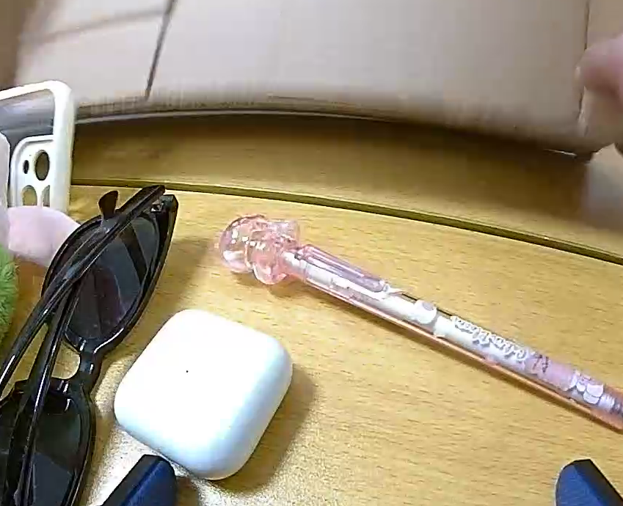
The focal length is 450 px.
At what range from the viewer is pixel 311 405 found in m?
0.129

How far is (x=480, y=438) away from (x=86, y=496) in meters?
0.123

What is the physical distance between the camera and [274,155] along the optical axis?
22.3cm

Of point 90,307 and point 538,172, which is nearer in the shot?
point 90,307

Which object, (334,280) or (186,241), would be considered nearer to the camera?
(334,280)

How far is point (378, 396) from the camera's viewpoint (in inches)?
5.09

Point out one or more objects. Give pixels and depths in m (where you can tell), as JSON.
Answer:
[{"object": "white earbud case", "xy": [203, 393], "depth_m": 0.113}, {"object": "white phone case", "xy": [42, 144]}, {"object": "pink pen", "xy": [434, 327], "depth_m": 0.133}]

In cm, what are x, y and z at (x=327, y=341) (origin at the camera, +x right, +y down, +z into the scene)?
(0.5, 2.9, 14.5)

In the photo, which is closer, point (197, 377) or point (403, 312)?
point (197, 377)

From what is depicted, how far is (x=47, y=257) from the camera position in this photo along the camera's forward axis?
0.156 m

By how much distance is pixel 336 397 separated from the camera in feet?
0.428

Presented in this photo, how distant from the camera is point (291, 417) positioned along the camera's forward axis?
0.127 m

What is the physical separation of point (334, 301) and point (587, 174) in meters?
0.152

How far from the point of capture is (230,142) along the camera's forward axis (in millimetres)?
238

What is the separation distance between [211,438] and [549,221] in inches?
6.23

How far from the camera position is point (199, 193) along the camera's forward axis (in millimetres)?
209

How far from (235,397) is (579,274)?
0.135m

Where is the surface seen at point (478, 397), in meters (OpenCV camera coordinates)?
(0.051, 0.043, 0.125)
